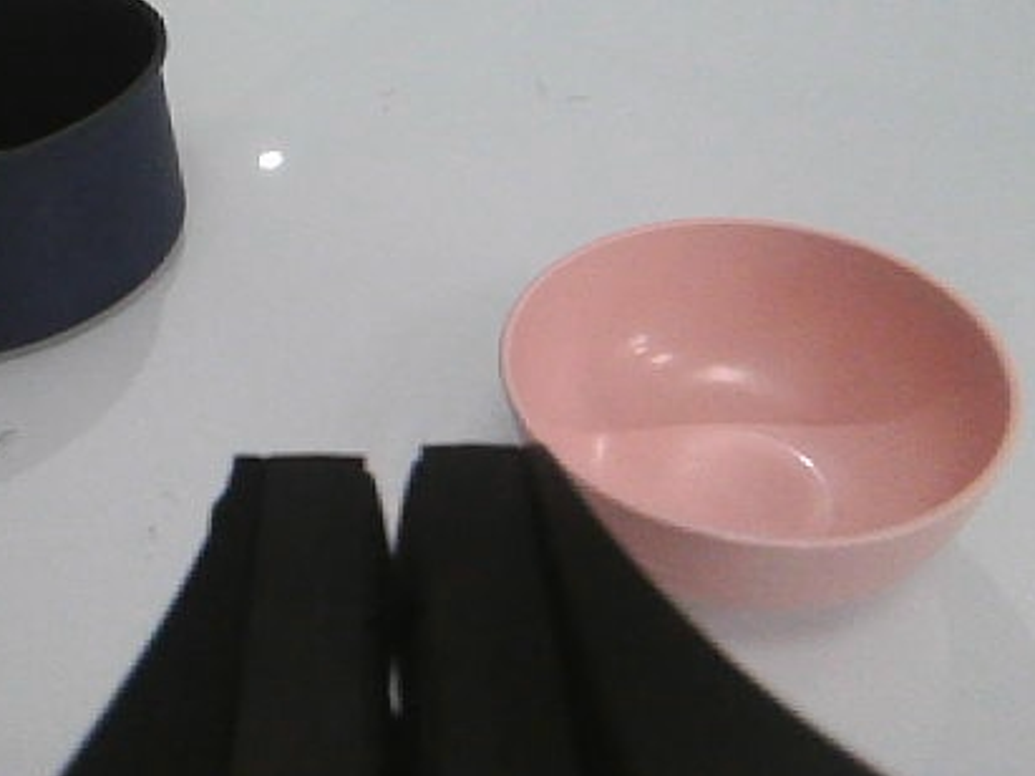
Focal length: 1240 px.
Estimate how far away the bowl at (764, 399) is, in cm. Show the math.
Physical size ≈ 13.0 cm
Edge pixels: (606, 238), (926, 559)
Apparent size = √((926 − 606)² + (559 − 238)²) = 453 px
Depth = focal length × physical size / apparent size = 1240 × 13.0 / 453 = 35.6 cm
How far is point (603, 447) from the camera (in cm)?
37.6
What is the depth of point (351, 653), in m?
0.085
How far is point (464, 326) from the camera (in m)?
0.457
